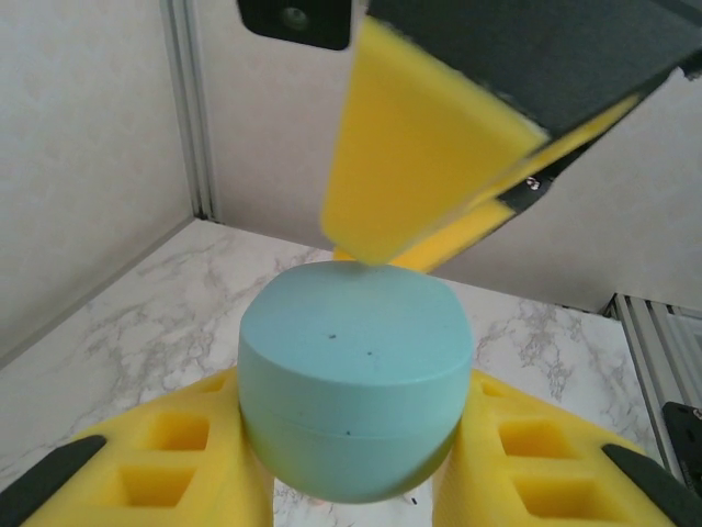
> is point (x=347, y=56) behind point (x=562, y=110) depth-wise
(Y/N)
Y
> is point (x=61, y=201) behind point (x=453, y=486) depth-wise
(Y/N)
Y
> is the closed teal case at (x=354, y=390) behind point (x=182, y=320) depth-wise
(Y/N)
N
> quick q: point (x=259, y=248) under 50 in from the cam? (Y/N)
Y
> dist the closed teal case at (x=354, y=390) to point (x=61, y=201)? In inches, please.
roughly 23.8 in
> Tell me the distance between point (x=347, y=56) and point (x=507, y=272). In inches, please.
roughly 16.6 in
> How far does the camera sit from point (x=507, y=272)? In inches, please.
roughly 28.0 in
